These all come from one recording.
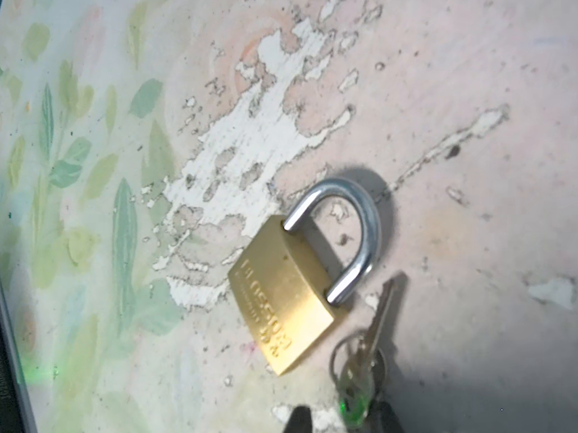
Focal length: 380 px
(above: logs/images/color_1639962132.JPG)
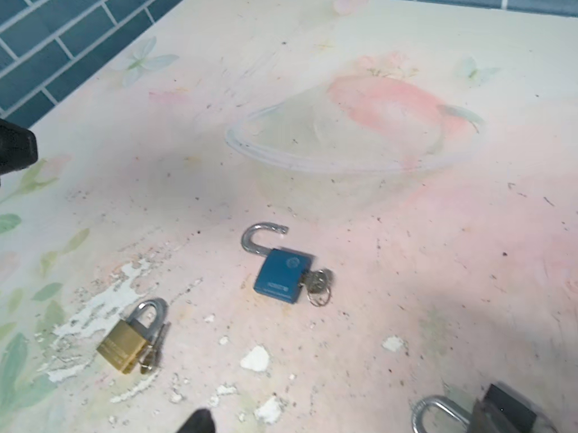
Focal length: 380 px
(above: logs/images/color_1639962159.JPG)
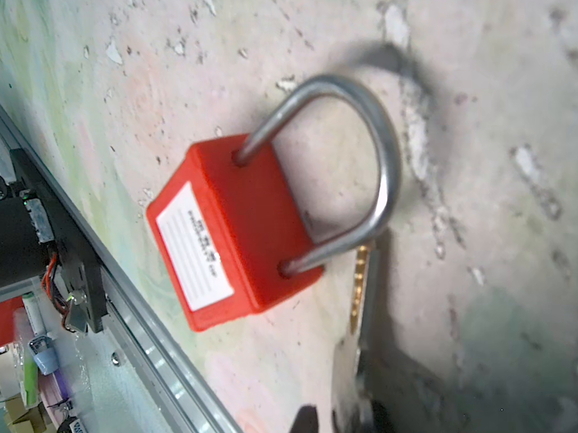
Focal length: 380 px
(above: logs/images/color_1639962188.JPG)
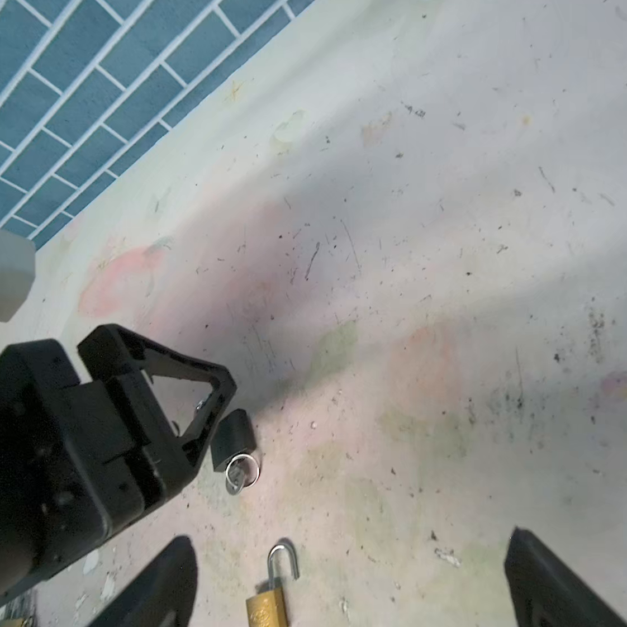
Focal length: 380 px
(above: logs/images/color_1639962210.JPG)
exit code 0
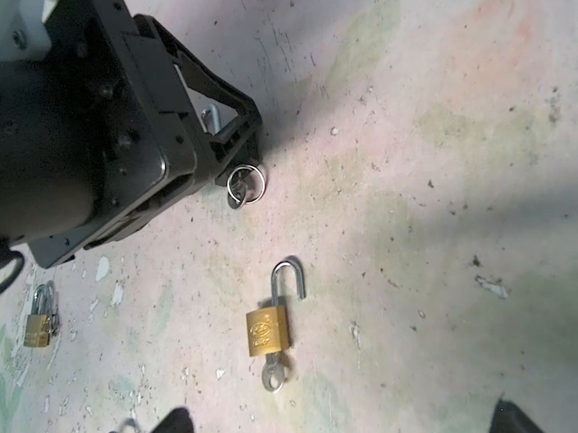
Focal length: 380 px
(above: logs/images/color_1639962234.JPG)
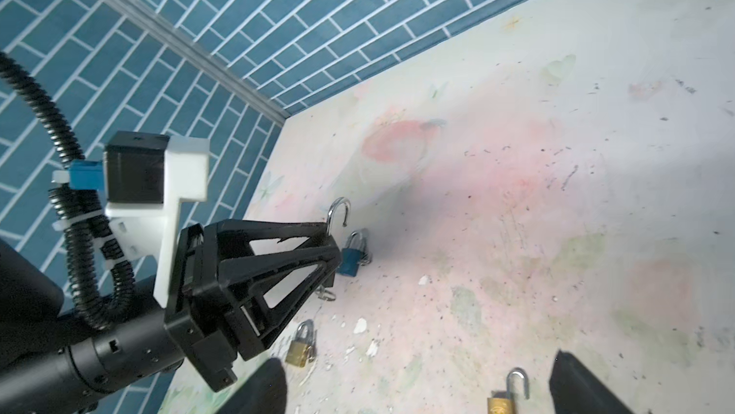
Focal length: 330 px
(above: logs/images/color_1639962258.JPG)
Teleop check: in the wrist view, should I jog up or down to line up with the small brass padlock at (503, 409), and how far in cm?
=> 18.1 cm down
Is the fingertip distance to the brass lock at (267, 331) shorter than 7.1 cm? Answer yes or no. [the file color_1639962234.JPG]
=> No
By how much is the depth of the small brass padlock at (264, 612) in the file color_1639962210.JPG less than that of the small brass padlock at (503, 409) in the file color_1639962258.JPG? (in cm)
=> 6.1 cm
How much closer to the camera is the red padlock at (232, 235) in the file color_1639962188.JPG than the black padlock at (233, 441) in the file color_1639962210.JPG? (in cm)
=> 16.3 cm
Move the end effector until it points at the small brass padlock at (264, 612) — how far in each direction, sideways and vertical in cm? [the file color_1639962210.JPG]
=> 4.2 cm left, then 12.7 cm down
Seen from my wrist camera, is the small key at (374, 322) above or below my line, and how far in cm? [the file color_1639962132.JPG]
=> 1.8 cm up
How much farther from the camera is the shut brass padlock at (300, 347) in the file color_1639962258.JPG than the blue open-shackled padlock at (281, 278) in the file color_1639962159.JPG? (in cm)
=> 14.5 cm
